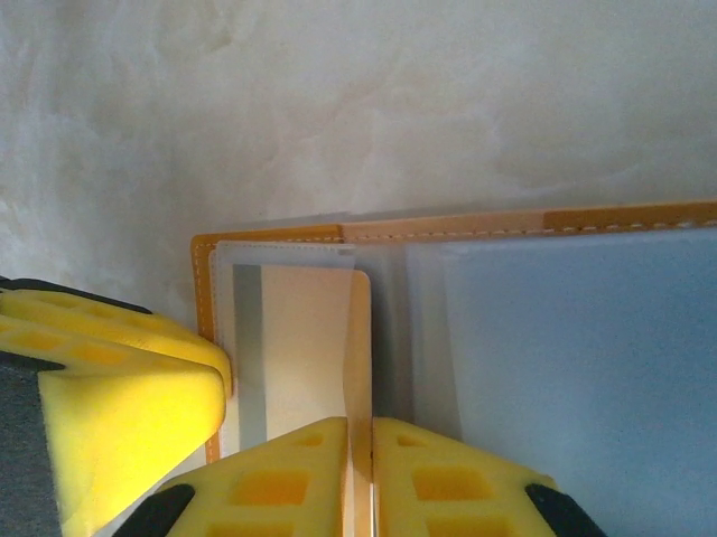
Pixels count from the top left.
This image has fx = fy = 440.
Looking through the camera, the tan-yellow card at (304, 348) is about 0.11 m away.
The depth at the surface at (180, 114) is 0.13 m.
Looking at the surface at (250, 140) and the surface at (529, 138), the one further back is the surface at (250, 140).
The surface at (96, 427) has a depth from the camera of 0.09 m.
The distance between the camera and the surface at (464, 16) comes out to 0.08 m.
